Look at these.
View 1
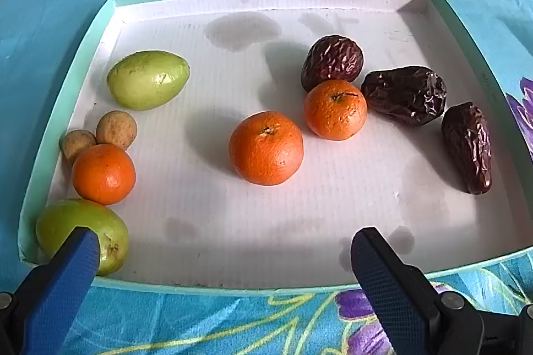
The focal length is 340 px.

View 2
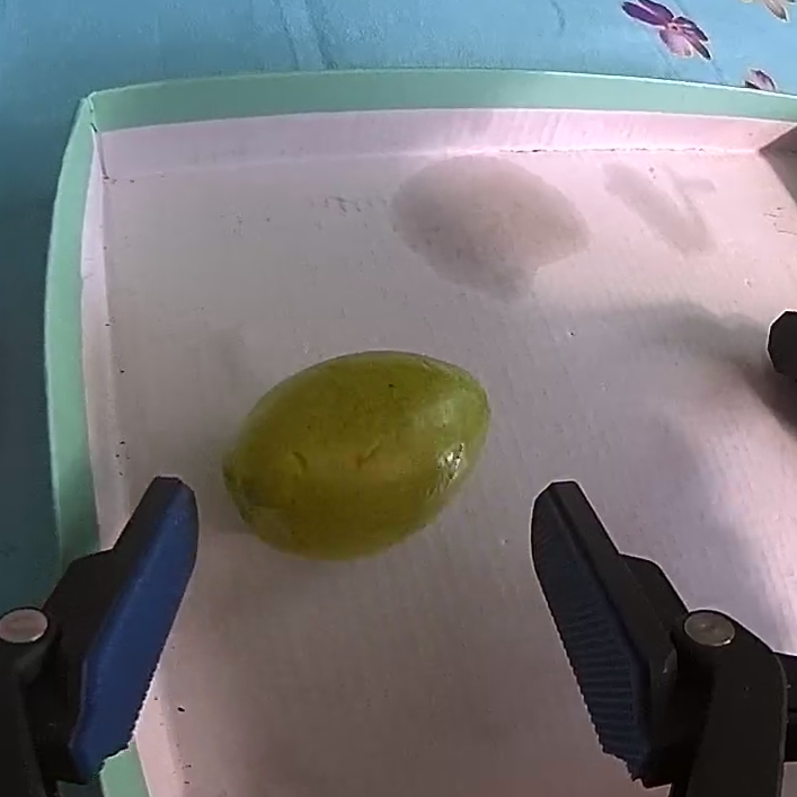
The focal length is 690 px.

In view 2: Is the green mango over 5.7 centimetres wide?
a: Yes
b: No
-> b
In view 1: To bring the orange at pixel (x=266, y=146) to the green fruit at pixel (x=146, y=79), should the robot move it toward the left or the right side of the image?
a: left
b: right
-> a
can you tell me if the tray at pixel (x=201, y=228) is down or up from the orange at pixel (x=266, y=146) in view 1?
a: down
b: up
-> a
